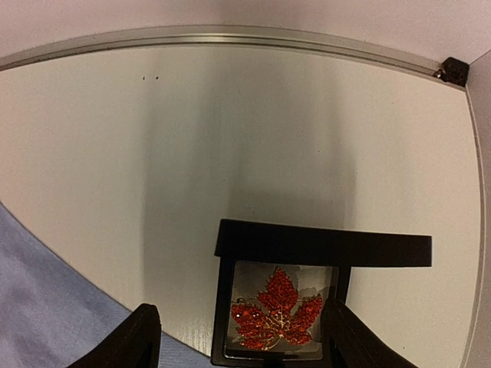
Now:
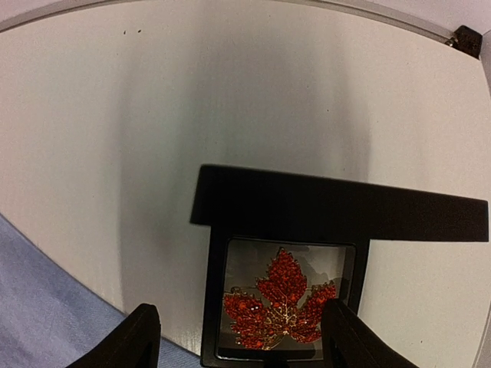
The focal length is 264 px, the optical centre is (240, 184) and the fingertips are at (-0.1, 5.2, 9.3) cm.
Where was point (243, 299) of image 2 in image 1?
[246, 308]
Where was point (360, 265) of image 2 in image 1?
[343, 282]
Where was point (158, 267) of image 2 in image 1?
[175, 281]
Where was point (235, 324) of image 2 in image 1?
[239, 328]
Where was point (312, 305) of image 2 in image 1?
[302, 313]
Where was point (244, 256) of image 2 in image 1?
[247, 274]
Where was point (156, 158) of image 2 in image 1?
[174, 192]
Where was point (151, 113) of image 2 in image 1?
[169, 154]
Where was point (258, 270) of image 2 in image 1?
[258, 284]
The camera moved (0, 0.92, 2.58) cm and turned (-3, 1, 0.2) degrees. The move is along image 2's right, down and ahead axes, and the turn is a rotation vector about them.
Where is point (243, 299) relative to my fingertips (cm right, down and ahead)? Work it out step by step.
Same point in image 1: (246, 308)
Lens distortion: too large to triangulate
Depth by eye ≈ 10.1 cm
Right of the camera ≈ 0.1 cm
Down from the camera ≈ 4.7 cm
From the fingertips = (right, down, depth) - fingertips = (0.1, 4.7, 10.1) - (-0.1, 5.2, 9.3) = (0.2, -0.5, 0.8) cm
Between the fingers? maybe
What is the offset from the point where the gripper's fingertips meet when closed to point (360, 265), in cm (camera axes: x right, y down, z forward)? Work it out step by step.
Same point in image 1: (343, 282)
Lens distortion: significant, but it mostly cancels in the depth
With the camera's turn undone = (343, 282) rotated by (3, -1, -0.2) degrees = (336, 266)
Shift in x = 336 - 360 = -24 px
Pixels from centre = 336 - 240 = 96 px
Depth = (focal length × move right - pixels from centre × move ahead) / shift = (264 × 0 - 96 × 2.58) / (-24) = (0 - 247.68) / (-24) = -247.68 / (-24) = 10.3 cm
Right of the camera ≈ 5.2 cm
Down from the camera ≈ 3.5 cm
From the fingertips = (right, down, depth) - fingertips = (5.2, 3.5, 10.3) - (-0.1, 5.2, 9.3) = (5.3, -1.7, 1.0) cm
Between the fingers? no
